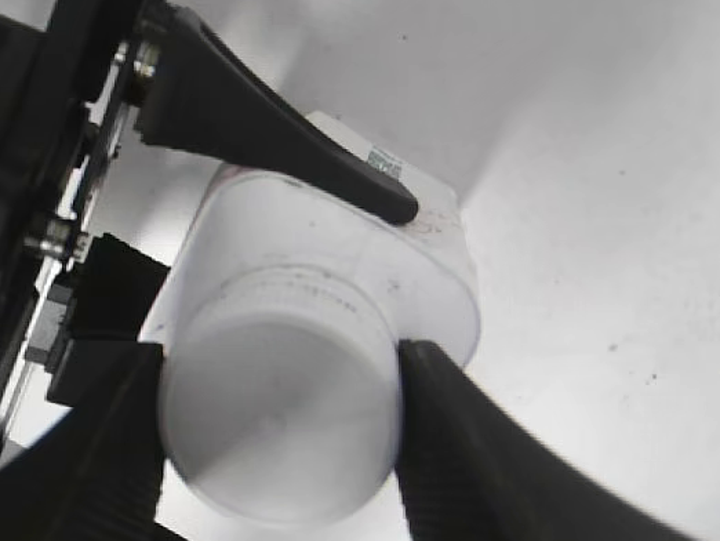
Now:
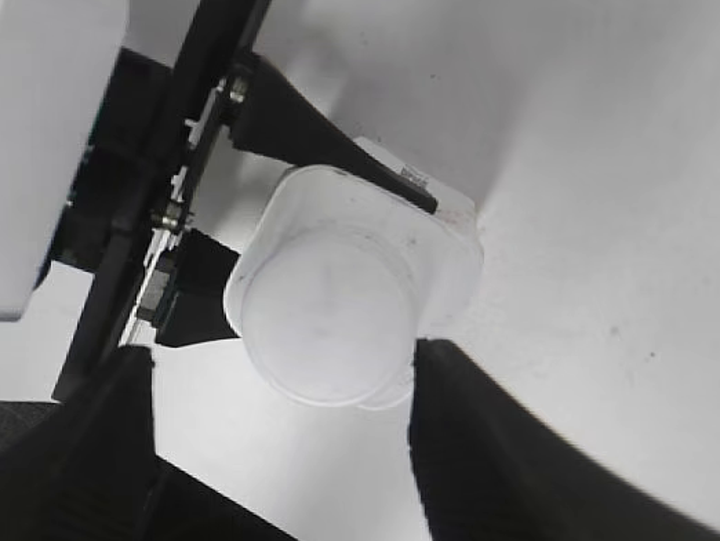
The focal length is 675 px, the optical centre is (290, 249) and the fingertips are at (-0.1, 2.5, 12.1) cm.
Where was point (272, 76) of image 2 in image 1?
[192, 43]
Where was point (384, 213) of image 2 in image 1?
[355, 243]
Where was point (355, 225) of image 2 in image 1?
[316, 263]
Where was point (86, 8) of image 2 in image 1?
out of view
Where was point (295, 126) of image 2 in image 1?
[232, 110]
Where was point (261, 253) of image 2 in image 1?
[187, 299]
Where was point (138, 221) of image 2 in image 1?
[4, 251]
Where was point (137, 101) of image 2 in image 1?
out of view
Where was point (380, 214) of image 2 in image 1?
[350, 245]
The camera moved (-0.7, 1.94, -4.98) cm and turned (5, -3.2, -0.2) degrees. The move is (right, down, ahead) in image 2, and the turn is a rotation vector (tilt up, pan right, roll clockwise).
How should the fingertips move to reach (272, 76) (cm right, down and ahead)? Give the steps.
Match in image 1: (192, 43)
Lens distortion: small
Without the rotation = (192, 43) rotated by (-5, 3.2, 0.2) degrees = (233, 107)
Shift in x = 233 - 272 = -39 px
Pixels from centre = 233 - 290 = -57 px
Depth = (focal length * move right - pixels from centre * move ahead) / shift = (675 * (-0.7) - (-57) * (-4.98)) / (-39) = (-472.5 - 283.86) / (-39) = -756.36 / (-39) = 19.4 cm
Right of the camera = (x - centre x) * depth / focal length = (272 - 290) * 19.4 / 675 = -0.5 cm
Down from the camera = (y - centre y) * depth / focal length = (76 - 249) * 19.4 / 675 = -5.0 cm
From the fingertips = (right, down, depth) - fingertips = (-0.5, -5.0, 19.4) - (-0.1, 2.5, 12.1) = (-0.4, -7.5, 7.3) cm
Would closing now pinch that exact spot? no
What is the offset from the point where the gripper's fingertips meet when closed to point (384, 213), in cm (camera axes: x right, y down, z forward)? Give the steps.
Match in image 1: (355, 243)
Lens distortion: small
Without the rotation = (355, 243) rotated by (-5, 3.2, 0.2) degrees = (393, 302)
Shift in y = 302 - 213 = 89 px
Pixels from centre = 302 - 249 = 53 px
Depth = (focal length * move down - pixels from centre * move ahead) / shift = (675 * 1.94 - 53 * (-4.98)) / 89 = (1309.5 - (-263.94)) / 89 = 1573.44 / 89 = 17.7 cm
Right of the camera = (x - centre x) * depth / focal length = (384 - 290) * 17.7 / 675 = 2.5 cm
Down from the camera = (y - centre y) * depth / focal length = (213 - 249) * 17.7 / 675 = -0.9 cm
From the fingertips = (right, down, depth) - fingertips = (2.5, -0.9, 17.7) - (-0.1, 2.5, 12.1) = (2.6, -3.4, 5.6) cm
Would closing now pinch that exact spot? no
